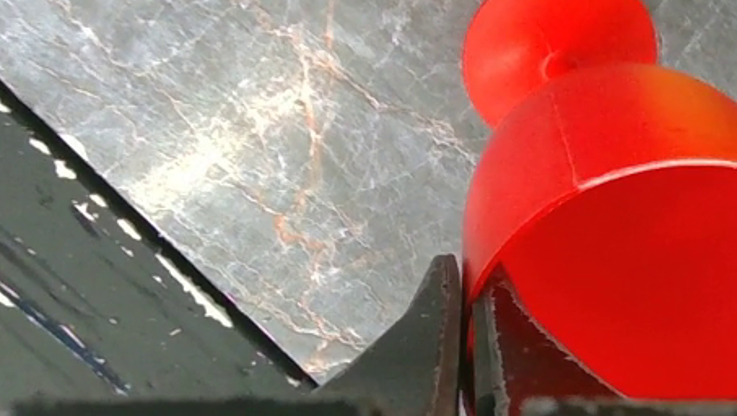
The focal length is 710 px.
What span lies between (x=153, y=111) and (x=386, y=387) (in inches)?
8.91

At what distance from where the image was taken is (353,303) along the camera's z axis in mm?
324

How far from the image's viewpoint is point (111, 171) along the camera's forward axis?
0.967 feet

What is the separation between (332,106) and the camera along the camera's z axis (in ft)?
0.928

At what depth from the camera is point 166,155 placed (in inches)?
11.51

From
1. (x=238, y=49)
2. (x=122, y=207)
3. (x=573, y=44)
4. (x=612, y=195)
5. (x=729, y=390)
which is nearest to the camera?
(x=729, y=390)

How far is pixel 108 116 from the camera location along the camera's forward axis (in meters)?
0.285

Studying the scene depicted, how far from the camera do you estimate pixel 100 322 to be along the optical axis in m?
0.325

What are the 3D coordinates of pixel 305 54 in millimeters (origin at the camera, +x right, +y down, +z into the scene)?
(-23, -59, 273)

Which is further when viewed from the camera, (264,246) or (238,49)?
(264,246)

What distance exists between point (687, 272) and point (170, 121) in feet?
0.672

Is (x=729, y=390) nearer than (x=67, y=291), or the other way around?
(x=729, y=390)

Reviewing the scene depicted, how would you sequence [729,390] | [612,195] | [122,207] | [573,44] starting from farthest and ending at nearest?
[122,207] > [573,44] > [612,195] > [729,390]

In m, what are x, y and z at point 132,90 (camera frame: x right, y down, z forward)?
(-0.087, -0.045, 0.281)

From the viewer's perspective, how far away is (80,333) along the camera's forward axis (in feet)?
1.075

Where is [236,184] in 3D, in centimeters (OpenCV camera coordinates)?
(-5.2, -1.0, 29.8)

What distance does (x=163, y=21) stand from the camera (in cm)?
26.9

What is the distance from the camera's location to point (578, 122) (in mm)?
122

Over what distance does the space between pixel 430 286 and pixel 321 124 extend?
0.174m

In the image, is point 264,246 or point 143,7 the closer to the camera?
point 143,7

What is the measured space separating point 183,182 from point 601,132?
0.703ft

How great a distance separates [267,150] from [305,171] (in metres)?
0.017

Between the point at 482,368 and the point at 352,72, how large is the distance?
8.00 inches
